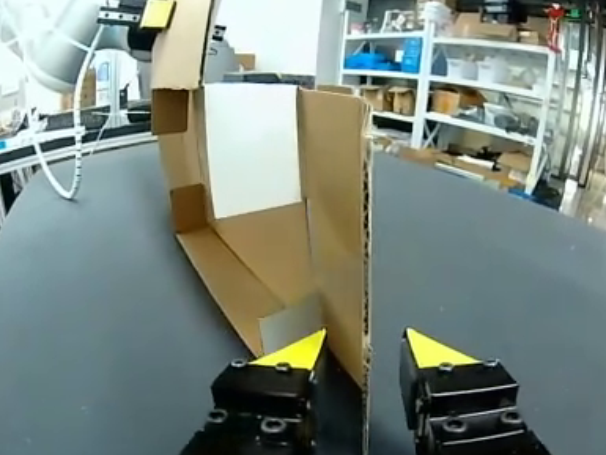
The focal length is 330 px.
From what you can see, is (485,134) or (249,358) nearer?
(249,358)

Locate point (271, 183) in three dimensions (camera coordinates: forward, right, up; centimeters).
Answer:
(12.2, -1.2, 1.6)

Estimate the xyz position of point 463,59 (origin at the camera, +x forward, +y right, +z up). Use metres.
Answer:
(2.419, 1.365, 1.514)

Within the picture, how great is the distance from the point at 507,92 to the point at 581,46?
739mm

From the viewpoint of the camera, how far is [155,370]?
6.19 inches

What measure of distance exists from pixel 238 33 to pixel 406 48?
1.793m

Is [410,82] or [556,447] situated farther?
[410,82]

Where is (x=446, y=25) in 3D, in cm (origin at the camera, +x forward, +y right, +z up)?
(240.3, 121.8, 184.8)

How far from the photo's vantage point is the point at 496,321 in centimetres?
19.2

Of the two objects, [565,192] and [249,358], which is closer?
[249,358]

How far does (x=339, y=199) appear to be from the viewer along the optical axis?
105 millimetres

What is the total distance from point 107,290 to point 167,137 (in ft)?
0.549

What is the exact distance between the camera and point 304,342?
10.9 centimetres

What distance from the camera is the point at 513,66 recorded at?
6.948ft

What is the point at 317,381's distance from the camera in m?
0.089

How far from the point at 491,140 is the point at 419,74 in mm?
912

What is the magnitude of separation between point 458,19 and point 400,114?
1.110m

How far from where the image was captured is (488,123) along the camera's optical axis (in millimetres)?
2323

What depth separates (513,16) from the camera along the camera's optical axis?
1.800m

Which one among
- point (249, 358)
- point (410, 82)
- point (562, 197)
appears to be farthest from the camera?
point (410, 82)

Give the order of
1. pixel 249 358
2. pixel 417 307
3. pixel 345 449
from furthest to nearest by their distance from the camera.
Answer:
pixel 417 307 → pixel 249 358 → pixel 345 449

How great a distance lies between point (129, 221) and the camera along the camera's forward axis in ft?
1.083

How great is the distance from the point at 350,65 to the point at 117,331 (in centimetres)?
382.6
